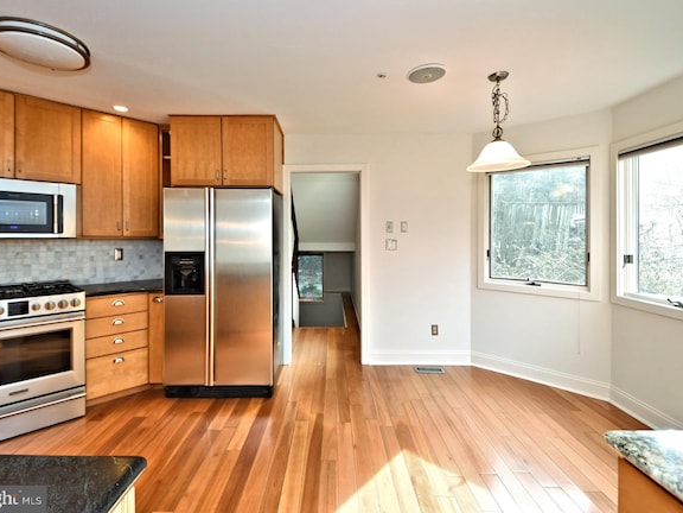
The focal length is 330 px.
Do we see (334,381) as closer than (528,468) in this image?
No

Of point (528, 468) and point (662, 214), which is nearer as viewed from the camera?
point (528, 468)

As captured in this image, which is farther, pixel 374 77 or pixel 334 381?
pixel 334 381

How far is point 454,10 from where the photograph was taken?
5.37 feet

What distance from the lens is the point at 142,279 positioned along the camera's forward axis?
3.44 m

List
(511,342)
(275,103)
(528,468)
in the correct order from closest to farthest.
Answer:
(528,468)
(275,103)
(511,342)

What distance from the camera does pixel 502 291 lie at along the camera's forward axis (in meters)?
3.39

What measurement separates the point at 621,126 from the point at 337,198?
3.72m

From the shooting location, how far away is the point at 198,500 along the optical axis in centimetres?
175

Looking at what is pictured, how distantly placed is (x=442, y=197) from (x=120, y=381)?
11.5ft

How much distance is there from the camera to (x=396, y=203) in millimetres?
3649

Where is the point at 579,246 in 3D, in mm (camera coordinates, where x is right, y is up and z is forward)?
(2159, 91, 3022)

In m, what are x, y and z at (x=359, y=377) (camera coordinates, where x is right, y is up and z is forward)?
(0.18, -1.21, 3.34)

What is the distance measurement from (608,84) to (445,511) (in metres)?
2.98

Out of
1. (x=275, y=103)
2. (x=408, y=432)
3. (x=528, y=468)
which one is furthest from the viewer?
(x=275, y=103)

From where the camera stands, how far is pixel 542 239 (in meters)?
3.23

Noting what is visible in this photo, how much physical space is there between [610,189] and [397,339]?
238cm

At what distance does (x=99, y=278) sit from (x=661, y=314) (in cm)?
468

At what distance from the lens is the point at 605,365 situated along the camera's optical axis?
2863 mm

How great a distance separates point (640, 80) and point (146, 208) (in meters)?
4.10

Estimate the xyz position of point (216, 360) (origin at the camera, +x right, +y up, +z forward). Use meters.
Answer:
(-1.08, -0.90, 2.89)

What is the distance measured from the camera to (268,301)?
2.90 metres

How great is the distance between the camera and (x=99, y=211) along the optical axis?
2913mm
